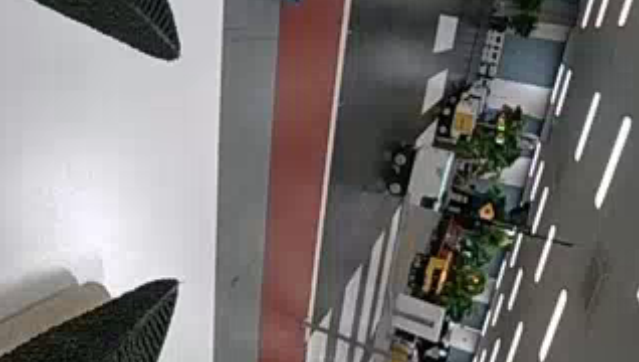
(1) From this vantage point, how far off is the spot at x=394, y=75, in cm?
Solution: 447.5 cm
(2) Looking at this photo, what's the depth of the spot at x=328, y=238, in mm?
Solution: 3757 mm
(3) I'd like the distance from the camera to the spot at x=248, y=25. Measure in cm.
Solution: 188.7 cm
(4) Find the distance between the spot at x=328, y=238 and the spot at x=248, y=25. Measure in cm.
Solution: 223.6 cm
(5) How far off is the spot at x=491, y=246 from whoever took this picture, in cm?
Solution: 1319.5 cm
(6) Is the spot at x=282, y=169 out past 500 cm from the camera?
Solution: nope
